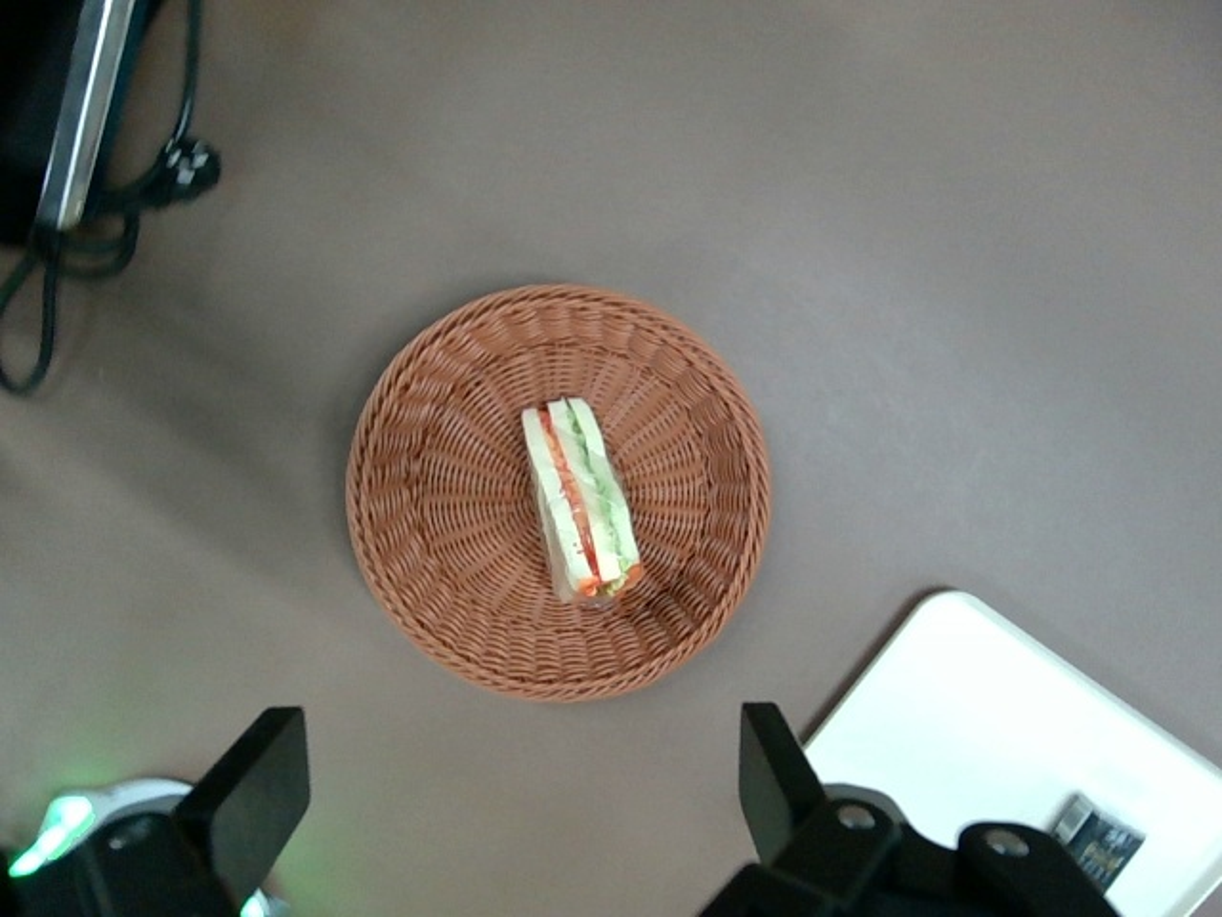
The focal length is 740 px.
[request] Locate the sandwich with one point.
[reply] (579, 503)
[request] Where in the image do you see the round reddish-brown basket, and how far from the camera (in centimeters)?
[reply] (440, 497), 55.2 cm
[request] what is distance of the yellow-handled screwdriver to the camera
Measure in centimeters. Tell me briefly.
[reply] I don't see the yellow-handled screwdriver anywhere in the frame.
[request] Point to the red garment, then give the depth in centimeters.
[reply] The camera can't see the red garment from here.
